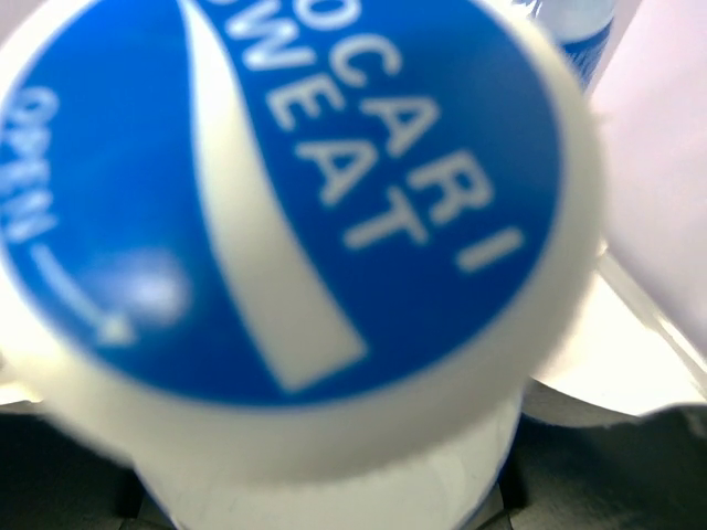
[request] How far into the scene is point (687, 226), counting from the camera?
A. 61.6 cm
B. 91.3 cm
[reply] A
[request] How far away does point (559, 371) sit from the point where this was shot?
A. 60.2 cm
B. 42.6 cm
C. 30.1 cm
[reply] A
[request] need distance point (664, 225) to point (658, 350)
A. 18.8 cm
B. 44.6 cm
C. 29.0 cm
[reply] A
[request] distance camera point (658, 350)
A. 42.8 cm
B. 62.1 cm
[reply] B
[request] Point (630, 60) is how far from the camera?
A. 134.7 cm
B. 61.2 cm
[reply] B
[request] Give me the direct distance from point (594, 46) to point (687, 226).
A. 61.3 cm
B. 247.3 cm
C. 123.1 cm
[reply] A
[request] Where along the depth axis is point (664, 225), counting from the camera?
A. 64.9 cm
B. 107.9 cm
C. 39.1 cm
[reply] A
